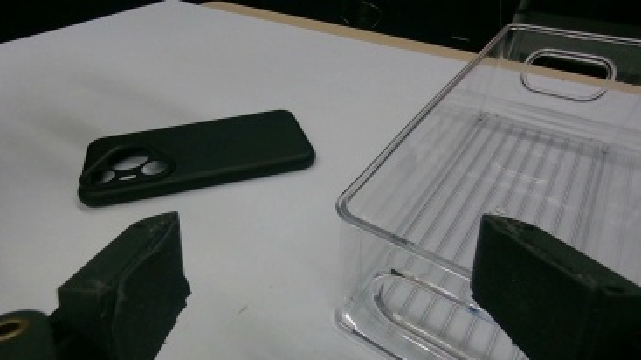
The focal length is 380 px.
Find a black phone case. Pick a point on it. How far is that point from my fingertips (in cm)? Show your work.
Where the fingertips would meet: pixel (324, 238), depth ≈ 11.2 cm
Black phone case: pixel (182, 158), depth ≈ 27.4 cm
Forward = object depth − fingertip depth = 27.4 − 11.2 = 16.2 cm
Right of the fingertips ≈ -8.9 cm
Down from the fingertips ≈ -4.6 cm
Distance = √(forward² + right² + down²) = √(16.2² + (-8.9)² + (-4.6)²) = 19.0 cm
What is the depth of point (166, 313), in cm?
7.8
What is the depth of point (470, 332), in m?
0.18
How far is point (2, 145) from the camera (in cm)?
30.8
